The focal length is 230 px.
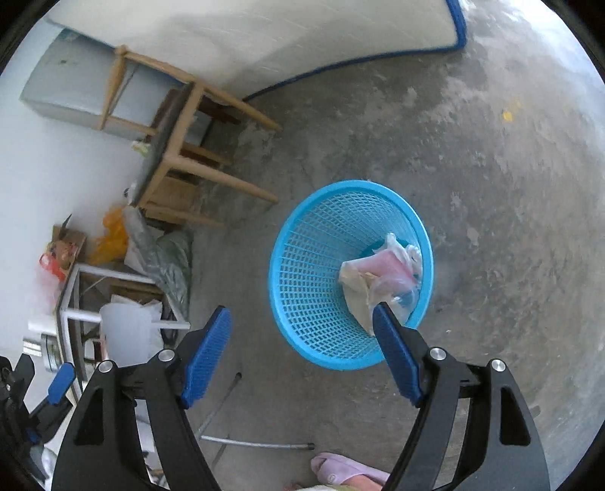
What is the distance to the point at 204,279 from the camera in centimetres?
103.0

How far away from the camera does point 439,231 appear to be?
397 millimetres

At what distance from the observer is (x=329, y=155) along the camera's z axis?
630 mm

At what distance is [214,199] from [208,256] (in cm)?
29.4

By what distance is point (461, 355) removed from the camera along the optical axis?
0.318 meters

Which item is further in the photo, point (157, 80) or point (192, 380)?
point (157, 80)

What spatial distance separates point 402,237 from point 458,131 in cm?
30.1

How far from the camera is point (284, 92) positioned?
2.900 feet

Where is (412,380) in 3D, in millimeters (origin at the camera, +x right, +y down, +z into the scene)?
(38, 44, 62)

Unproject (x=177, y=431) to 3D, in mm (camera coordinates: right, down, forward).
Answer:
(-32, 48, 40)

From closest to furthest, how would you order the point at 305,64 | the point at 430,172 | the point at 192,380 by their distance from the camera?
the point at 192,380 → the point at 430,172 → the point at 305,64

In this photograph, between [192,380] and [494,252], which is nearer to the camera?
[192,380]

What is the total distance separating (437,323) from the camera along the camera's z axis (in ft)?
1.204

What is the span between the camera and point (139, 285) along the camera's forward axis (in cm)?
143.9

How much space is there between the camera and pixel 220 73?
89.1 cm

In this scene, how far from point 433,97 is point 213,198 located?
3.440 ft

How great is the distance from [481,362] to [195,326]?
1.152 metres

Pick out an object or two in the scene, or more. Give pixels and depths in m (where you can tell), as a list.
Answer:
- pink slipper [340,471]
- clear plastic cup [407,298]
- tan paper bag [357,292]: 0.385 m
- basket [313,272]: 0.426 m
- metal rod [257,445]: 0.427 m
